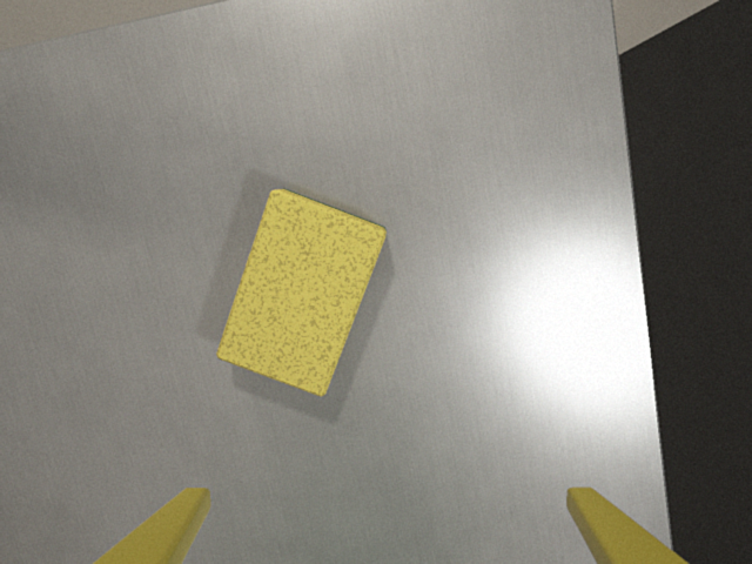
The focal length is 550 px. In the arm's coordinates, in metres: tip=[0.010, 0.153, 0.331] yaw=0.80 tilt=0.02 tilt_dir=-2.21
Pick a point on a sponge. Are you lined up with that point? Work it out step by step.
Sponge: pixel (300, 290)
Going straight down, the gripper lands at: (394, 279)
Gap right in the image ≈ -0.057 m
Gap up in the image ≈ -0.001 m
Image right, in the arm's axes = (cos(yaw), sin(yaw)) = (cos(0.80), sin(0.80)) = (0.697, 0.717)
Image up, in the arm's axes = (-sin(yaw), cos(yaw)) = (-0.717, 0.697)
Move = gap right * image right + gap up * image up = -0.057 * (0.697, 0.717) + (-0.001) * (-0.717, 0.697) = (-0.039, -0.042) m
Target = tip + move = (0.010, 0.153) + (-0.039, -0.042) = (-0.029, 0.111) m
Length of the move = sqrt((-0.039)^2 + (-0.042)^2) = 0.057 m
Lined up (within 0.02 m)? 0.057 >= 0.02, so no
